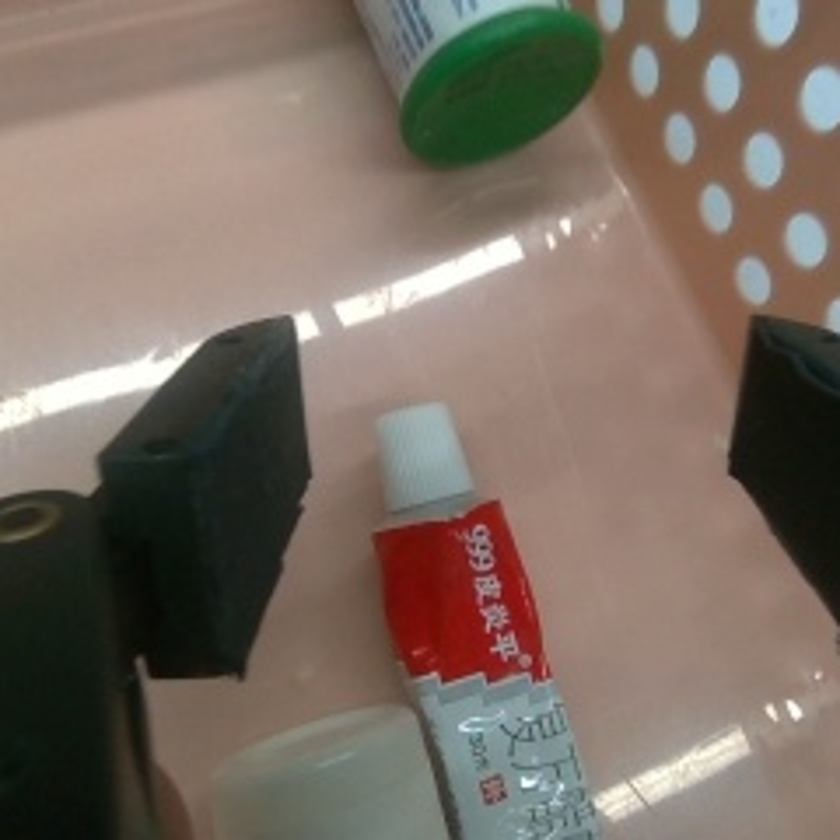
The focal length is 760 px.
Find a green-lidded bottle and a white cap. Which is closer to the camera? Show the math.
Green-lidded bottle: pixel (484, 61), depth ≈ 12.1 cm
White cap: pixel (313, 789), depth ≈ 9.7 cm
Depths: 9.7 < 12.1
Answer: white cap
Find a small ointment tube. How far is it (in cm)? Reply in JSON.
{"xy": [477, 659], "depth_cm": 11.5}
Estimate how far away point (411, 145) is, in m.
0.136
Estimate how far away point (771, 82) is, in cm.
11.5
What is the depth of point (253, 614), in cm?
8.7
